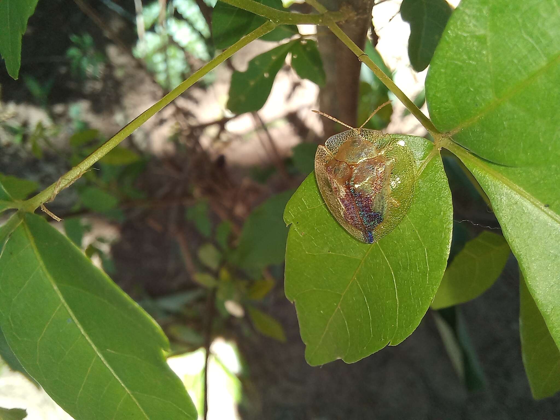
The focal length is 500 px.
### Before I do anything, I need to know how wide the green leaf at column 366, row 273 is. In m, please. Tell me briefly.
Something like 0.02 m.

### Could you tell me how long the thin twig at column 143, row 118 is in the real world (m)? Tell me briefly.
close to 0.03 m

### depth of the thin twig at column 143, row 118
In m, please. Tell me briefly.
That's 0.05 m.

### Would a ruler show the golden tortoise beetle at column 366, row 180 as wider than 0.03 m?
No

